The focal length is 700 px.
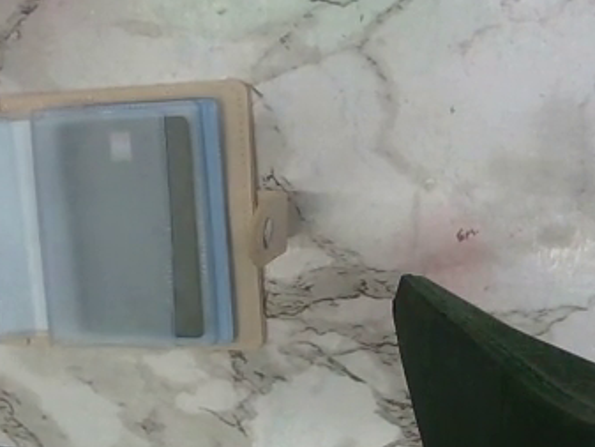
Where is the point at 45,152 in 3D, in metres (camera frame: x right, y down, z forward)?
(-0.097, -0.027, 0.258)

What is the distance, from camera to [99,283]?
0.265 m

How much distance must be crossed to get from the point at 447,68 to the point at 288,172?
6.6cm

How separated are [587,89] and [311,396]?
0.489 ft

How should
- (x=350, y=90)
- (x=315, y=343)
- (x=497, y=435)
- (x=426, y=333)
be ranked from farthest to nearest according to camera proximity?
(x=315, y=343), (x=350, y=90), (x=426, y=333), (x=497, y=435)

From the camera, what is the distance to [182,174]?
0.833 ft

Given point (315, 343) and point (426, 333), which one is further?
point (315, 343)

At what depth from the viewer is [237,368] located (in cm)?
27.9

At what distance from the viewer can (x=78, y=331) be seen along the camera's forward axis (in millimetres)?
267

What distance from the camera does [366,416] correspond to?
0.275m

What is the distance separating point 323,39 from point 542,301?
0.120 metres

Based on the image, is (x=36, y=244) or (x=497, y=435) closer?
(x=497, y=435)

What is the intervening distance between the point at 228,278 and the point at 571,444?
0.624 ft

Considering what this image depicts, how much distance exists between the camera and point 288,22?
0.808 ft

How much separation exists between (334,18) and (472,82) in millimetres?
52

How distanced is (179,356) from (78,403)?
0.054 m

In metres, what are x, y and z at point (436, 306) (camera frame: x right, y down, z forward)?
(0.024, 0.015, 0.127)

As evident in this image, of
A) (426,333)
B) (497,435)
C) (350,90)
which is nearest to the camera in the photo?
(497,435)

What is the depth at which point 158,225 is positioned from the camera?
0.851 feet

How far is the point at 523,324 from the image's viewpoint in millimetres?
259

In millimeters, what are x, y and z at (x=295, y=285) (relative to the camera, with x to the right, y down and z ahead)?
(-1, 23, 268)

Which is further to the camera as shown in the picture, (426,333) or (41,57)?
(41,57)

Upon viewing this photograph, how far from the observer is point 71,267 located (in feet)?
0.869
